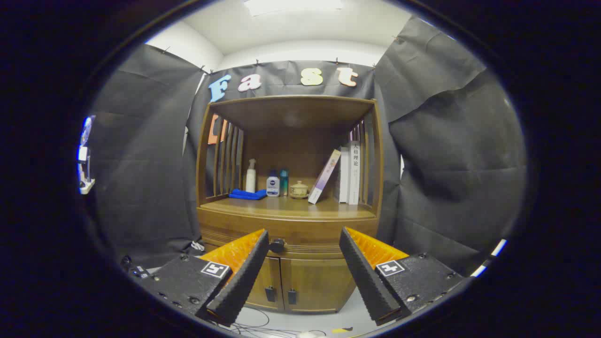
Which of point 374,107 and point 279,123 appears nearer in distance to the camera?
point 374,107

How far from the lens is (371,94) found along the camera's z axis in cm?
101.3

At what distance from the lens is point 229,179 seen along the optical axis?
641 mm

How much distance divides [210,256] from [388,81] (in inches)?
54.48

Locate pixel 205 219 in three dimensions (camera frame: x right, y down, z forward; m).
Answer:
(-0.315, 0.174, 0.379)

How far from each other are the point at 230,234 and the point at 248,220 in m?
0.09

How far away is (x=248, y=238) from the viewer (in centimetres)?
11.9

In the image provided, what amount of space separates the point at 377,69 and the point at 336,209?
4.643ft

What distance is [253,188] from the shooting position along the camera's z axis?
2.281 feet

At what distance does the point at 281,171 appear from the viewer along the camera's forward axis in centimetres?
71.1

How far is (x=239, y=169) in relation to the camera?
71.7 cm

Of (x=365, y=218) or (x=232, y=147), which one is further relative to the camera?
(x=232, y=147)

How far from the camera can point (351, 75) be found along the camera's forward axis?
1029 millimetres

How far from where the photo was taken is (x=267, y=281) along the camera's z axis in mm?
359

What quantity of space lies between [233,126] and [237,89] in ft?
2.80

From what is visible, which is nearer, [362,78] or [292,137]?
[292,137]

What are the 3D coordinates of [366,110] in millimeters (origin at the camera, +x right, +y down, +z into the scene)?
(211, -242, 445)
